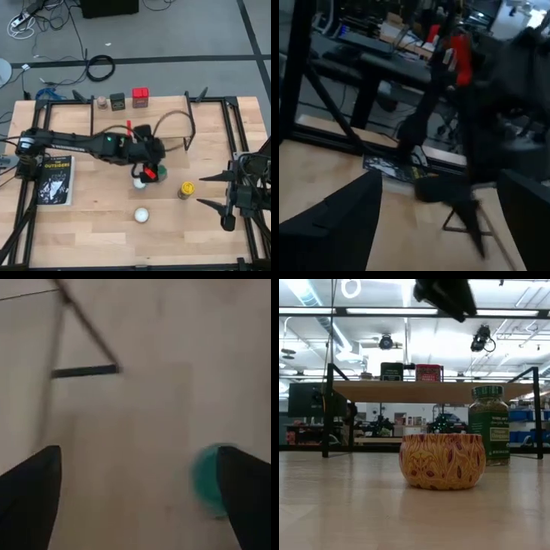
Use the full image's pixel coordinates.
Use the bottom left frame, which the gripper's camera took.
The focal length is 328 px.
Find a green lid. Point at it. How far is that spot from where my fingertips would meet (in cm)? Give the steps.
Where the fingertips would meet: at (140, 463), depth: about 11.0 cm
Green lid: at (209, 481), depth: about 20.7 cm
Forward = object depth - fingertip depth = 20.7 - 11.0 = 9.7 cm
Right of the fingertips: about 5.3 cm
Down from the fingertips: about 2.9 cm
Straight-line distance = sqrt(forward^2 + right^2 + down^2) = sqrt(9.7^2 + 5.3^2 + 2.9^2) = 11.4 cm
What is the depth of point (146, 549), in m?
0.30
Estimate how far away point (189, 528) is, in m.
0.30
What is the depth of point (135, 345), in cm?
38.6
